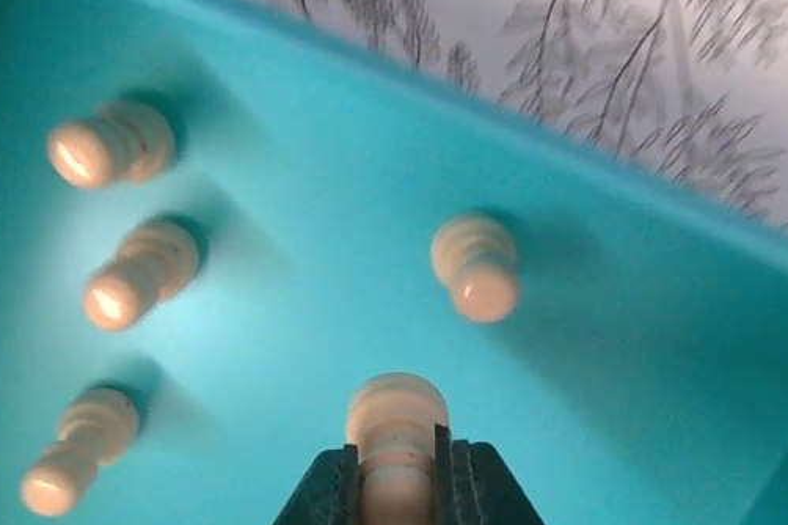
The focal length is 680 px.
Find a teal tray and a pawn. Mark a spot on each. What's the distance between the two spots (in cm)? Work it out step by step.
Teal tray: pixel (771, 431), depth ≈ 14.8 cm
Pawn: pixel (101, 423), depth ≈ 13.9 cm
Gap in the image plane ≈ 14.4 cm
Depth gap = 14.8 - 13.9 = 0.9 cm
Total distance = √(gap in the image plane² + depth gap²) = √(14.4² + 0.9²) = 14.4 cm
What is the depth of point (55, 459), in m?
0.127
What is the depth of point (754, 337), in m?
0.142
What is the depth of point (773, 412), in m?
0.147
